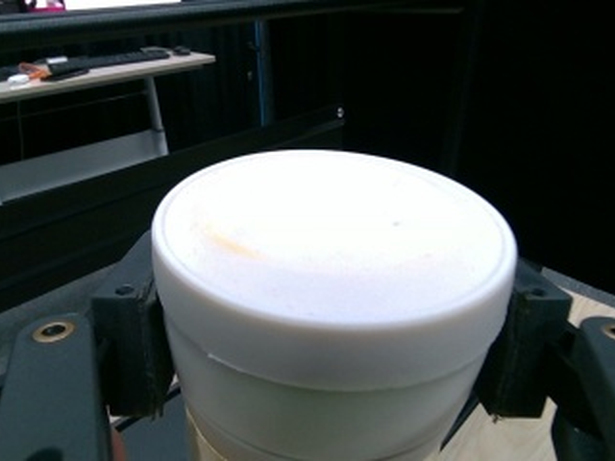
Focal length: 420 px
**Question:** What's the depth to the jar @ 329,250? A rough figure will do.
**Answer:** Around 7 cm.

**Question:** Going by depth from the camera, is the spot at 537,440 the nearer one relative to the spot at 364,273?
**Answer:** No.

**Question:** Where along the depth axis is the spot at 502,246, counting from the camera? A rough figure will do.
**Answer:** That's 7 cm.

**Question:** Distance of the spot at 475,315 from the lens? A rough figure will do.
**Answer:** About 6 cm from the camera.

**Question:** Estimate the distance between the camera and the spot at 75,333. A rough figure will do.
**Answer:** 6 cm from the camera.

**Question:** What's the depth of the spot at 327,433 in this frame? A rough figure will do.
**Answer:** The camera is 6 cm from the spot at 327,433.

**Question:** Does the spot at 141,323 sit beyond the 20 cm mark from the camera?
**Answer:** No.

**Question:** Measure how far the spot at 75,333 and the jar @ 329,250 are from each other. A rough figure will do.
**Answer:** About 4 cm apart.

